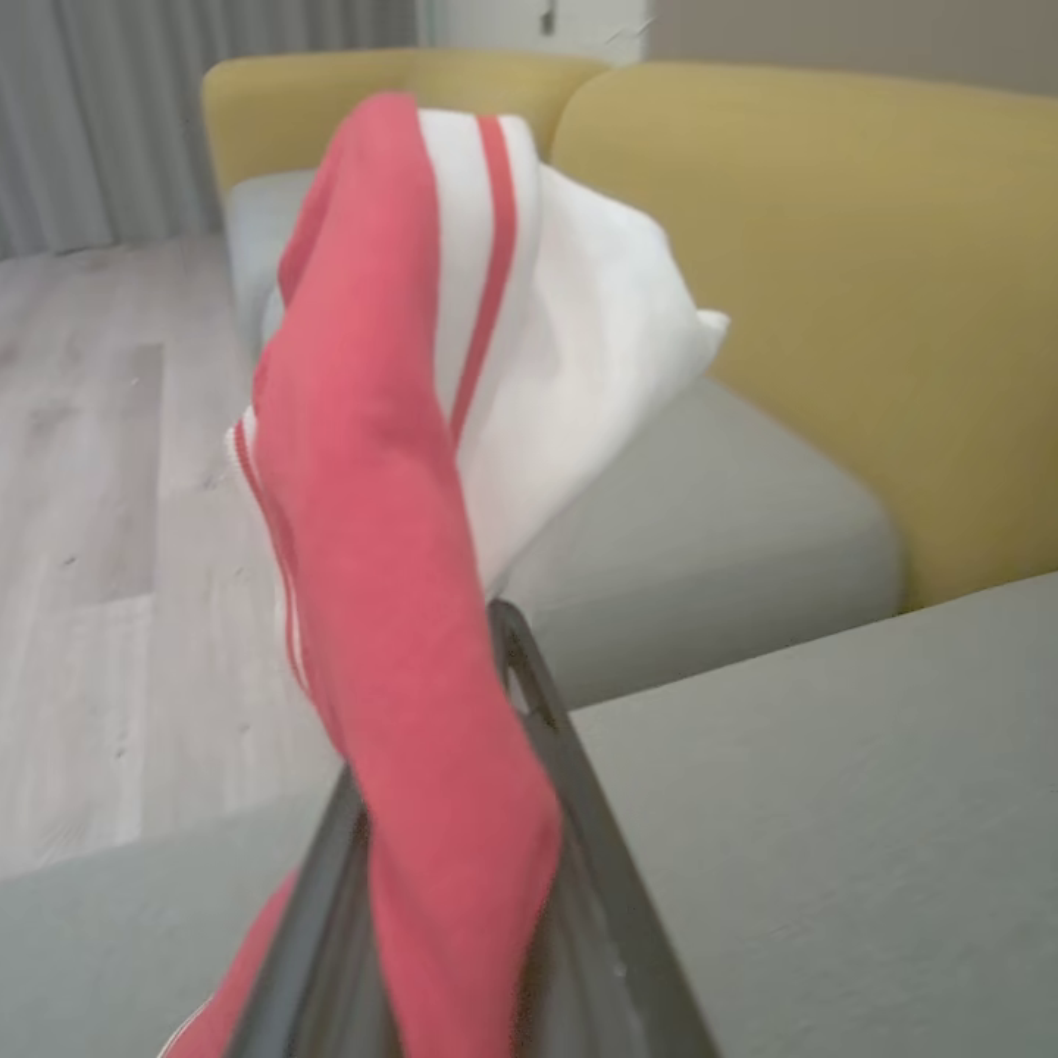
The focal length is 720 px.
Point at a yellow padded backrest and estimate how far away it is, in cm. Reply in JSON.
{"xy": [1013, 274], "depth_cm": 61.4}
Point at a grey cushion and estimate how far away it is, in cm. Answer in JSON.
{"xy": [961, 879], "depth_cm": 36.4}
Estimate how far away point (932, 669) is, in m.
0.500
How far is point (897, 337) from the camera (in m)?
0.735
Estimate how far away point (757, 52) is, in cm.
125.4
